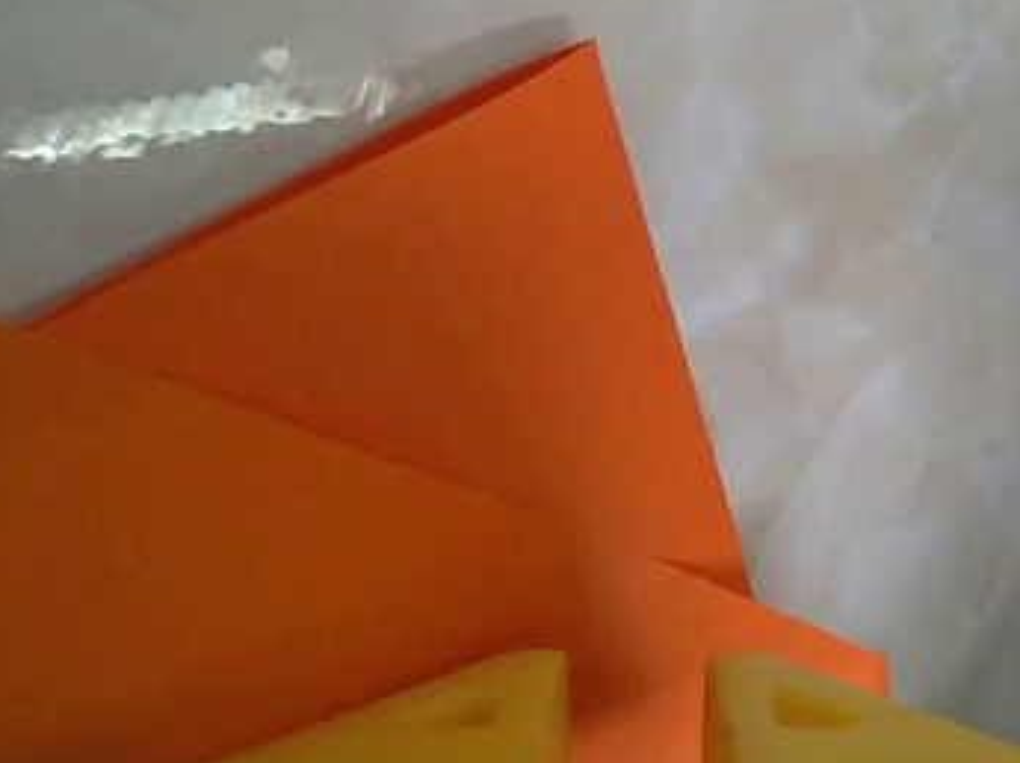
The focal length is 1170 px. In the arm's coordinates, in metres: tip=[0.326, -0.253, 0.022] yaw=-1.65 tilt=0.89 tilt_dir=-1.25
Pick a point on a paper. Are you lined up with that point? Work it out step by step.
Paper: pixel (146, 510)
Spot straight below the gripper: (626, 701)
Error right in the picture ≈ -0.037 m
Error up in the picture ≈ 0.025 m
Picture right, in the arm's axes = (cos(yaw), sin(yaw)) = (cos(-1.65), sin(-1.65)) = (-0.079, -0.997)
Picture up, in the arm's axes = (-sin(yaw), cos(yaw)) = (0.997, -0.079)
Move = error right × picture right + error up × picture up = -0.037 × (-0.079, -0.997) + 0.025 × (0.997, -0.079) = (0.028, 0.035) m
Target = tip + move = (0.326, -0.253) + (0.028, 0.035) = (0.354, -0.218) m
Length of the move = √(0.028² + 0.035²) = 0.045 m
Lined up (within 0.02 m)? 0.045 ≥ 0.02, so no
